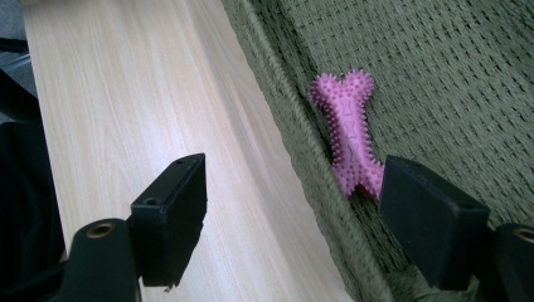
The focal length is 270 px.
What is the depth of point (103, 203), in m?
0.28
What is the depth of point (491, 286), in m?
0.06
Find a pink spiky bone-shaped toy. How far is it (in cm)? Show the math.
Position in the image: (340, 97)
Opposite edges: (340, 81), (354, 189)
Size in the image = sqrt((354 - 340)^2 + (189 - 81)^2) = 109 px
Physical size ≈ 9.6 cm
Depth = focal length * physical size / size in the image = 270 * 9.6 / 109 = 23.8 cm
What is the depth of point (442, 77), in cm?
26.4
